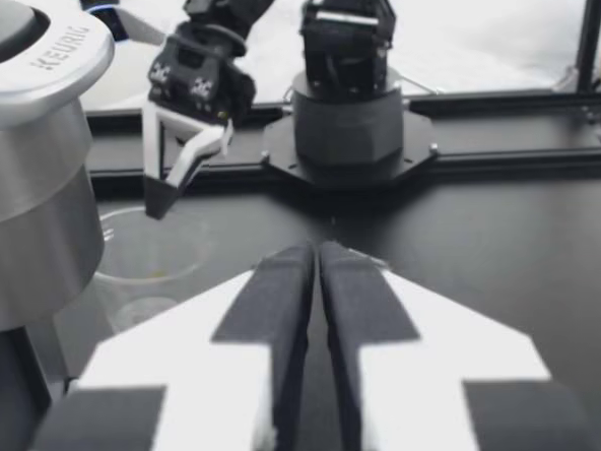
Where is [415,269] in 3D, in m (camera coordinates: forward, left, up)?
(0.565, -0.101, -0.039)

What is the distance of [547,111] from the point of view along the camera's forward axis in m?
0.80

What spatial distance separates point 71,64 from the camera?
0.23 meters

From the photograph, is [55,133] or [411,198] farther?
[411,198]

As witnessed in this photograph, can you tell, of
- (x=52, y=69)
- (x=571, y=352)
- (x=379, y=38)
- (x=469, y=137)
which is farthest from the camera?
(x=469, y=137)

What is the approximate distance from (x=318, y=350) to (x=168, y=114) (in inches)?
8.35

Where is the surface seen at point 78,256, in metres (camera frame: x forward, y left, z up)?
(0.276, 0.093, -0.013)

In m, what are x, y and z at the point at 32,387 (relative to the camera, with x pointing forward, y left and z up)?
(0.411, 0.167, -0.101)

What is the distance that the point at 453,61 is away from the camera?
0.91 meters

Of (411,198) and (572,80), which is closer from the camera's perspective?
(411,198)

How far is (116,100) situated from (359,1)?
0.46 m

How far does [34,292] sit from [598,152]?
2.008 ft

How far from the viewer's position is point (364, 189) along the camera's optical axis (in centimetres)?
65.7

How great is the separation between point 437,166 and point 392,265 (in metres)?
0.17

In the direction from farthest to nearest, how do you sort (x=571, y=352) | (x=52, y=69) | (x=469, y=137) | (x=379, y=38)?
(x=469, y=137) > (x=379, y=38) > (x=571, y=352) > (x=52, y=69)

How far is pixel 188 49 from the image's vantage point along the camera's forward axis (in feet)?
1.58

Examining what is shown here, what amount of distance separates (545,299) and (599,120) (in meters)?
0.35

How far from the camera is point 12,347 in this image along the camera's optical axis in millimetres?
389

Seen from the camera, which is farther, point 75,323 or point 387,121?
point 387,121

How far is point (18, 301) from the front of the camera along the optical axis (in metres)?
0.26

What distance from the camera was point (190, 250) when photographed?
532 mm

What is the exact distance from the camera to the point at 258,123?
2.698 feet

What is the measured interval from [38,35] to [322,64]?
43.2cm
